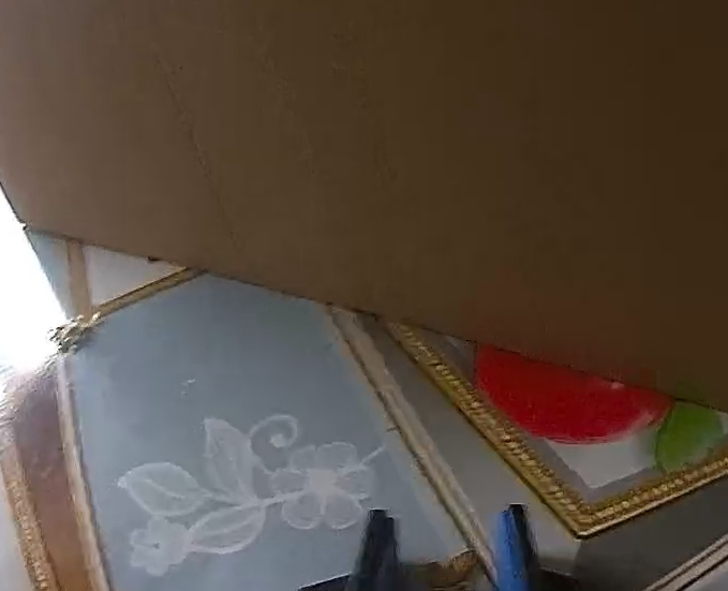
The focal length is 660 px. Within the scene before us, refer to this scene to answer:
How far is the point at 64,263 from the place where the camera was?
0.754ft

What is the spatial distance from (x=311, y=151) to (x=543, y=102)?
0.057m

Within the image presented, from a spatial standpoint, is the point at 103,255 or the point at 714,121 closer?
the point at 714,121

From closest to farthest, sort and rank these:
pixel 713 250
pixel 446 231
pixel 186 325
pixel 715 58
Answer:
pixel 715 58 → pixel 713 250 → pixel 446 231 → pixel 186 325

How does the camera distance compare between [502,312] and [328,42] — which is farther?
[502,312]

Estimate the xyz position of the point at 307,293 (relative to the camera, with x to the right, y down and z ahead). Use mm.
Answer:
(-17, -1, 193)

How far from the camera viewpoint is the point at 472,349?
17.5 cm

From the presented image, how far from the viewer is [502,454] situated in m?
0.151

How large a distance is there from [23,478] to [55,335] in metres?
0.054

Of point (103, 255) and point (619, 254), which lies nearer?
point (619, 254)

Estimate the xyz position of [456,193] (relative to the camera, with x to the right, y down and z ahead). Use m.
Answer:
(0.019, -0.022, 0.140)

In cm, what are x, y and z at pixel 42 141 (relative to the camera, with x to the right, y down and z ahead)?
(-10.7, -5.3, 19.8)

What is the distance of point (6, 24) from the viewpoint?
15.8 centimetres

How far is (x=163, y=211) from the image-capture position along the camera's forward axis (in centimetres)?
19.5

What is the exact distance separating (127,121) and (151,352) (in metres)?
0.067

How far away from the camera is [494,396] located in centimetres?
16.4

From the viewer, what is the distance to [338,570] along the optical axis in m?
0.136

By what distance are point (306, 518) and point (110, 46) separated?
12.6 cm

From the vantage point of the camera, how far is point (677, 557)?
0.126m

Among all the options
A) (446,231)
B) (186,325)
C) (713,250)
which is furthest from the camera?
(186,325)

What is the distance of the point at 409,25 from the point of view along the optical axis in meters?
0.115

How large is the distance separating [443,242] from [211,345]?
77mm

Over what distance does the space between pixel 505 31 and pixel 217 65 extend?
0.068 m
